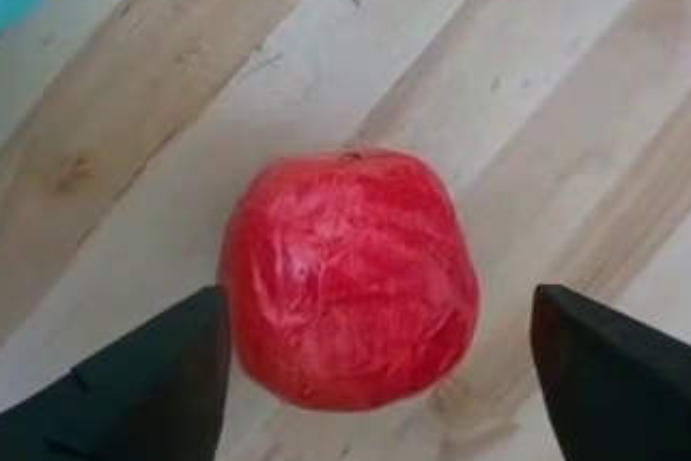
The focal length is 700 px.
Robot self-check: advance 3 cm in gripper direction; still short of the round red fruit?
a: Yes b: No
a

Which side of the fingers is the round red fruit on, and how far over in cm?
0.3 cm to the left

